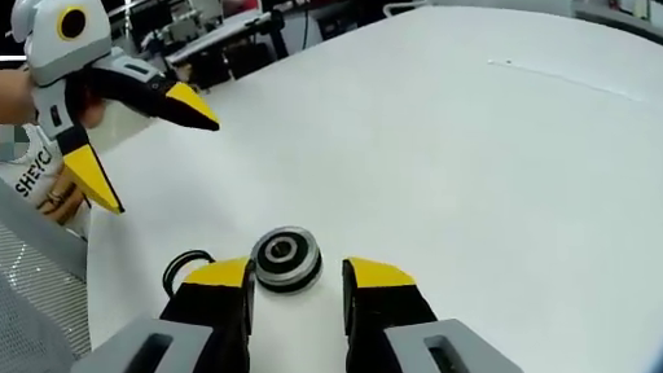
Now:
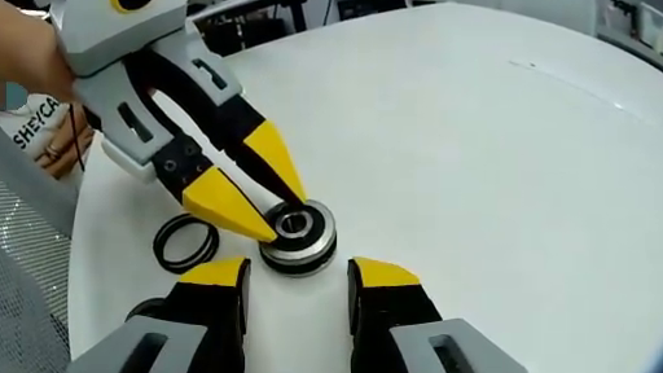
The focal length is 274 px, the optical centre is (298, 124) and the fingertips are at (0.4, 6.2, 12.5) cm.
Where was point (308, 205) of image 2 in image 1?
[293, 231]
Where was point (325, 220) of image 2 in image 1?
[308, 244]
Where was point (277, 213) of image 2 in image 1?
[266, 241]
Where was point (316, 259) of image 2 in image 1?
[304, 278]
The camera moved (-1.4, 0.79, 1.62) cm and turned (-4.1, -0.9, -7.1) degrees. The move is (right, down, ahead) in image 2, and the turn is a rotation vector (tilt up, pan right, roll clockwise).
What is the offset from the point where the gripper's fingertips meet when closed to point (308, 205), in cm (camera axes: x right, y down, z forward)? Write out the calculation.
In image 1: (293, 231)
Lens distortion: too large to triangulate
Estimated depth ≈ 14.3 cm
Right of the camera = (x - centre x) · depth / focal length = (308 - 298) · 14.3 / 274 = 0.5 cm
Down from the camera = (y - centre y) · depth / focal length = (205 - 124) · 14.3 / 274 = 4.2 cm
Offset = (right, down, depth) - fingertips = (0.5, 4.2, 14.3) - (0.4, 6.2, 12.5) = (0.1, -2.0, 1.8) cm
If I closed now, would that point be between the fingertips? no
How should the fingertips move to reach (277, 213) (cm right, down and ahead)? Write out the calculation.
In image 1: (266, 241)
Lens distortion: too large to triangulate
Estimated depth ≈ 14.3 cm
Right of the camera ≈ -1.1 cm
Down from the camera ≈ 4.8 cm
Offset = (right, down, depth) - fingertips = (-1.1, 4.8, 14.3) - (0.4, 6.2, 12.5) = (-1.5, -1.4, 1.8) cm
If I closed now, would that point be between the fingertips? no
